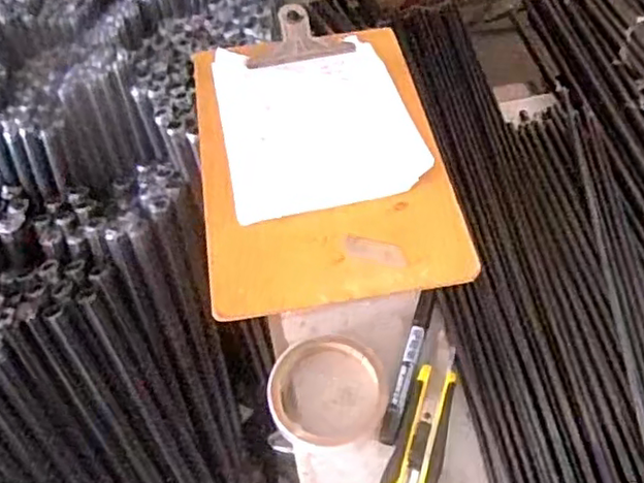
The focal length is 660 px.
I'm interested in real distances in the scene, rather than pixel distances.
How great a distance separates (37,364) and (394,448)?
1.337 ft

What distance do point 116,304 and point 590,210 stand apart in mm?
508

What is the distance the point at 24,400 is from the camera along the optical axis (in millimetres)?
714

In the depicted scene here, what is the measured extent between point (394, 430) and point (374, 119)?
0.252 m

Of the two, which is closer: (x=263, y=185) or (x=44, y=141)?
(x=263, y=185)

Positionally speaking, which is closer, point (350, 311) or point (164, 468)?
point (350, 311)

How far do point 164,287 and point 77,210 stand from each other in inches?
5.12

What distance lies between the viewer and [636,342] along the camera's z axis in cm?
51.7

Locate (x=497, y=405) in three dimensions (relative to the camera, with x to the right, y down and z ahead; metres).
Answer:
(0.137, 0.126, 0.515)

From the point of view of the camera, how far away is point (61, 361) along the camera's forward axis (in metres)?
0.726

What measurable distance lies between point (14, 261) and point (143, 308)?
146 mm

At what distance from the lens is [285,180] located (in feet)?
1.722

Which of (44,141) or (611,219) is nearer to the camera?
(611,219)

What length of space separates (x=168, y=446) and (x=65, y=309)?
0.247 meters

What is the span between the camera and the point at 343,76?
0.586 metres

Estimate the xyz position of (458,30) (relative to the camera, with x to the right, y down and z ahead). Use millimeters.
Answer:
(165, -254, 780)

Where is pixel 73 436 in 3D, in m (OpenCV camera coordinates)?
(-0.285, 0.223, 0.775)

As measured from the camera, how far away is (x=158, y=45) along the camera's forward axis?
2.555 ft

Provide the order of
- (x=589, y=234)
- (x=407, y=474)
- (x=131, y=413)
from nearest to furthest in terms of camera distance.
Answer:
(x=407, y=474) → (x=589, y=234) → (x=131, y=413)

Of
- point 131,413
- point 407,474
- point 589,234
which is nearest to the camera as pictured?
point 407,474

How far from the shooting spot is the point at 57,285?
0.716 m

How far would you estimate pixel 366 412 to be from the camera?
533 millimetres

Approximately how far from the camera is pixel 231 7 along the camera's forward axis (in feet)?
2.571
